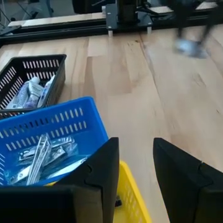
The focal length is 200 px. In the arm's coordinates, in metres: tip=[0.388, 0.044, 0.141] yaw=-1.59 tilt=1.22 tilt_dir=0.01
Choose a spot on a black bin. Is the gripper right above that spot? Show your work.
Black bin: at (18, 80)
Where the gripper would land: (141, 216)
Offset right in the picture ≈ -0.218 m
Offset up in the picture ≈ 0.270 m
Picture right, in the arm's axes = (cos(yaw), sin(yaw)) = (cos(-1.59), sin(-1.59)) = (-0.019, -1.000)
Picture up, in the arm's axes = (-sin(yaw), cos(yaw)) = (1.000, -0.019)
Move = offset right * picture right + offset up * picture up = -0.218 * (-0.019, -1.000) + 0.270 * (1.000, -0.019) = (0.274, 0.213) m
Target = tip + move = (0.388, 0.044) + (0.274, 0.213) = (0.662, 0.257) m
Distance to move = sqrt(0.274^2 + 0.213^2) = 0.347 m
Lined up (within 0.02 m)? 0.347 >= 0.02, so no
